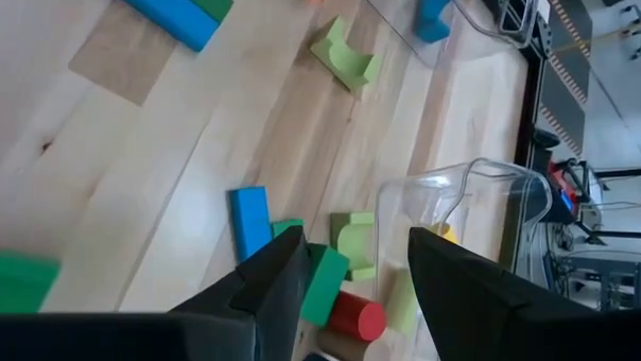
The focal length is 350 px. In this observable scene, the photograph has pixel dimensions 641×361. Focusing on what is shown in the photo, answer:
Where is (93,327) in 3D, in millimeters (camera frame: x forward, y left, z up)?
(35, 23, -15)

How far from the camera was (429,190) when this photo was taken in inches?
16.34

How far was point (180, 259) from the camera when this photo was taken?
0.807ft

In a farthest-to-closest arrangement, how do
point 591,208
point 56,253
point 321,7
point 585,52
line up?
point 585,52
point 591,208
point 321,7
point 56,253

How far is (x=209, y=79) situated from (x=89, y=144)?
0.315 ft

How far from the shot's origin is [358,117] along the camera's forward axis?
356mm

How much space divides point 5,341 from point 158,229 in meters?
0.220

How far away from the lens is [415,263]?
100 millimetres

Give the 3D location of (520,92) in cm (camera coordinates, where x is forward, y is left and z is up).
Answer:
(58.2, -34.8, 15.2)

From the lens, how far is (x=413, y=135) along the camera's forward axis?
40.6 centimetres

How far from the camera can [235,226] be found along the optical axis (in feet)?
0.878

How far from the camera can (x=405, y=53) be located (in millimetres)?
410

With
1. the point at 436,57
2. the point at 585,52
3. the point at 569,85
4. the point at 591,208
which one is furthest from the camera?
the point at 585,52

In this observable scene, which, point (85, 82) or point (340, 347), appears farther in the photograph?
point (340, 347)

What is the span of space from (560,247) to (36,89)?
3.223 m

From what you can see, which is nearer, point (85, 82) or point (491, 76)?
point (85, 82)

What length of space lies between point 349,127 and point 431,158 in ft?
0.436

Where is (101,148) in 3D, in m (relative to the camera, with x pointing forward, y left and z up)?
(0.223, 0.142, 0.021)

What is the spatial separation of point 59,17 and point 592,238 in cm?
336.6

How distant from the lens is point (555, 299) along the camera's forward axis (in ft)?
0.200

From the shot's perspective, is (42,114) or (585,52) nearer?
(42,114)

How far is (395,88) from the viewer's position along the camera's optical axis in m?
0.394

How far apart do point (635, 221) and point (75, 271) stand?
360.2 centimetres
